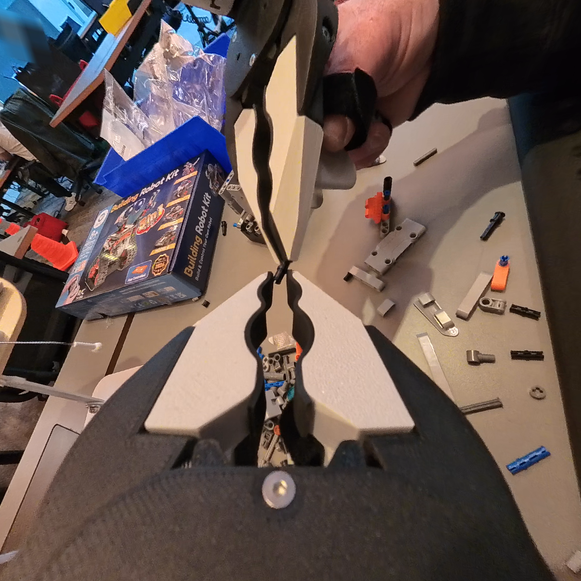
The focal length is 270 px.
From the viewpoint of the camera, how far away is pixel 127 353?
40.1 cm

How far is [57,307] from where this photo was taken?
463mm

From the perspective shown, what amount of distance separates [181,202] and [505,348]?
15.78 inches

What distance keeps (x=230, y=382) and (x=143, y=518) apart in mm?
33

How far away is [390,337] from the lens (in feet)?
0.75

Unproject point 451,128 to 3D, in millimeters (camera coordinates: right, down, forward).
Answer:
(164, -164, 289)

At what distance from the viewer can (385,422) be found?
0.06 m

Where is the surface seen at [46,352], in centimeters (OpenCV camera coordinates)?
(-97.3, 25.0, 102.5)

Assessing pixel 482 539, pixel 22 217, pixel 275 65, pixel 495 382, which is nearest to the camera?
pixel 482 539

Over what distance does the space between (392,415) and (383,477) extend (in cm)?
1.8

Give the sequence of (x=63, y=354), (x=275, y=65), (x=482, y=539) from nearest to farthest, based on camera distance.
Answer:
(x=482, y=539)
(x=275, y=65)
(x=63, y=354)

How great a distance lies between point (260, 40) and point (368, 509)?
0.655 ft

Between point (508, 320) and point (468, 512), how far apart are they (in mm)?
191

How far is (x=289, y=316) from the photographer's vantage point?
0.943 ft

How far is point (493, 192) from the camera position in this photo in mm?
241

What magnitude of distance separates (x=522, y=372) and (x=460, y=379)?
3.5 centimetres

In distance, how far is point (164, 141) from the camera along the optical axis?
415 mm

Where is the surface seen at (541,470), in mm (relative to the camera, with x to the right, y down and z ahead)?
(144, 104, 157)

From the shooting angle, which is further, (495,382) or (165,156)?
(165,156)

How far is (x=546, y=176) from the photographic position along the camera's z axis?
0.690 ft

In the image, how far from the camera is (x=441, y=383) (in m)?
0.19

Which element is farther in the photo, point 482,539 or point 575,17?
point 575,17

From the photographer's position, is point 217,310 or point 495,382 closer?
point 217,310
